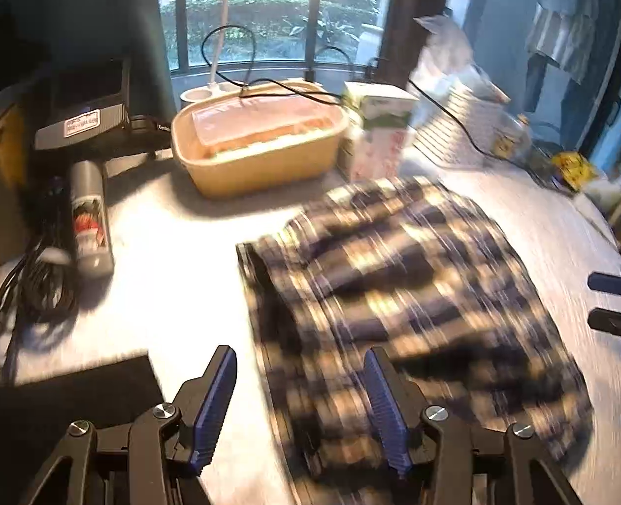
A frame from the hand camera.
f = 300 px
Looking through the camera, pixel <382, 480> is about 0.122 metres away.
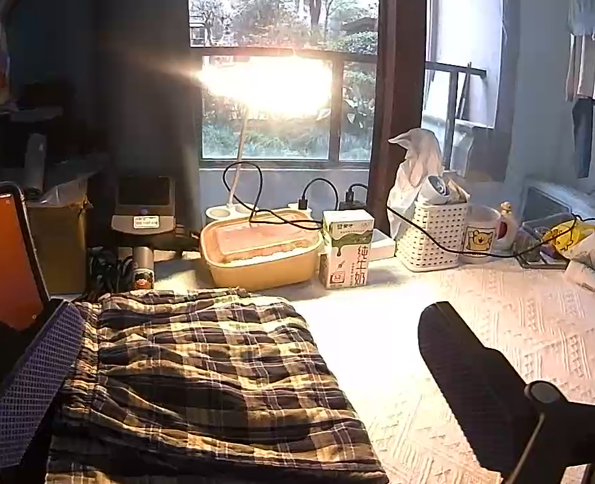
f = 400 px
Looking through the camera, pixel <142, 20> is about 0.443 metres away.
